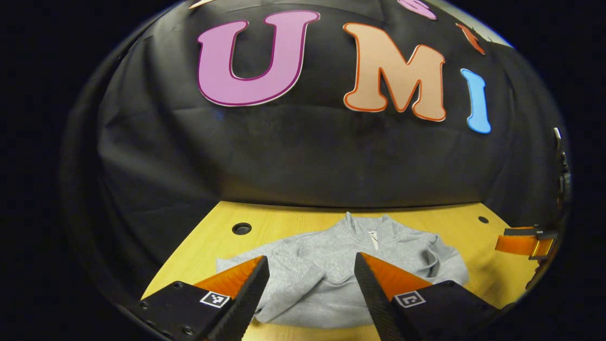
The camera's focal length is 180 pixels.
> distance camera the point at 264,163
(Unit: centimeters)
Around 44.3 centimeters
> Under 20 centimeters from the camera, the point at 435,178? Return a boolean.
False
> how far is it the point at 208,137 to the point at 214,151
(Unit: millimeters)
Around 47 millimeters
